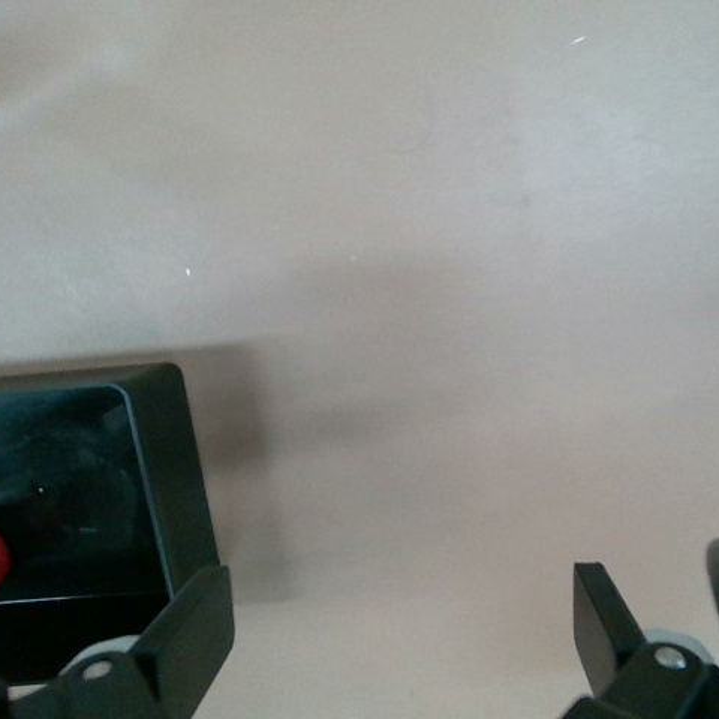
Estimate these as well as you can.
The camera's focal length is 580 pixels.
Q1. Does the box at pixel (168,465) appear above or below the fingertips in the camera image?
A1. above

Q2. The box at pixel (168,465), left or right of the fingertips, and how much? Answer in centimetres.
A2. 20.0 to the left

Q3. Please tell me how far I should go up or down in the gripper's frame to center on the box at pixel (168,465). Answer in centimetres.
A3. 5.4 down

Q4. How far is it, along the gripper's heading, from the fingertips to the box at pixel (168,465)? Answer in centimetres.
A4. 28.5

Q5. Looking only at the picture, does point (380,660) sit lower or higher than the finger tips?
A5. lower

